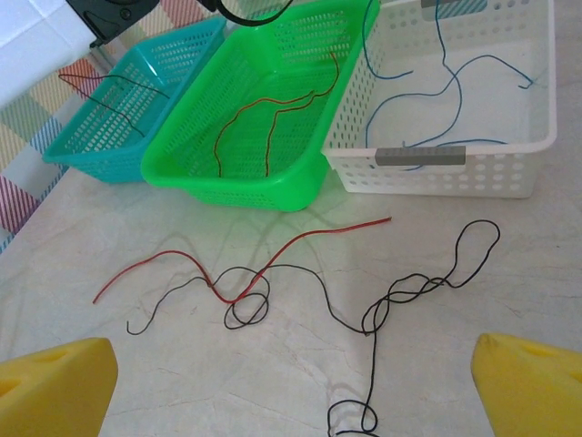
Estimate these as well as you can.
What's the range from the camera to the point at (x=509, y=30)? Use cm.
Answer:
I'd estimate 46.9 cm.
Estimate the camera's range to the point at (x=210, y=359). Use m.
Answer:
The point at (x=210, y=359) sits about 0.382 m away.
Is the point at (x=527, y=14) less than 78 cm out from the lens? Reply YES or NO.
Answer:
YES
